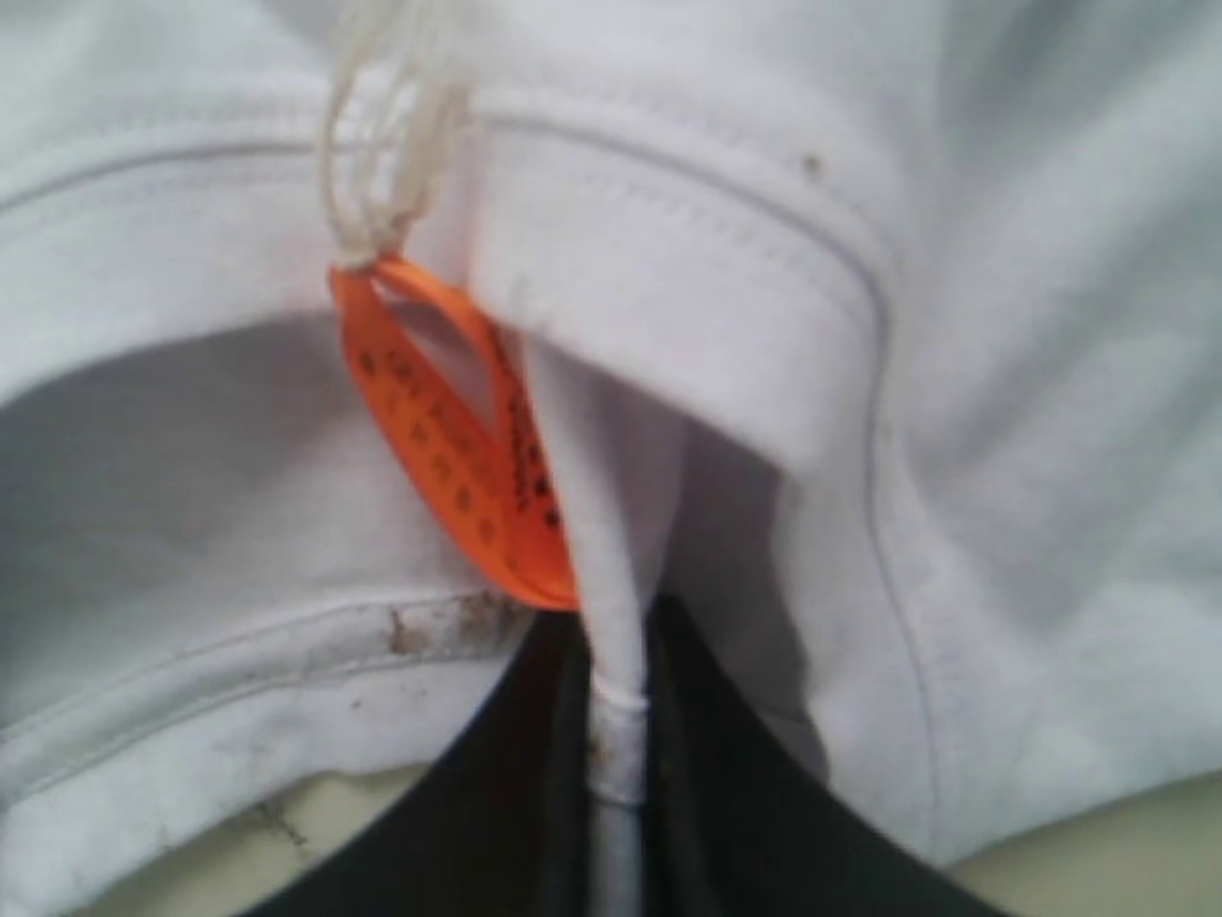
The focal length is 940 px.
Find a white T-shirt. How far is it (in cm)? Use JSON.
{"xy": [986, 182], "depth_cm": 11.4}
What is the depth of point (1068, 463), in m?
0.122
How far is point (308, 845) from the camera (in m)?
0.134
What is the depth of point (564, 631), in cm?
10.4
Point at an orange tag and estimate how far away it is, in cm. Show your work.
Pixel: (485, 482)
Edge pixels: (378, 260), (552, 609)
Span in pixels = √((552 − 378)² + (609 − 260)²) = 390 px
Physical span ≈ 4.4 cm
Depth = focal length × physical span / span in pixels = 940 × 4.4 / 390 = 10.6 cm
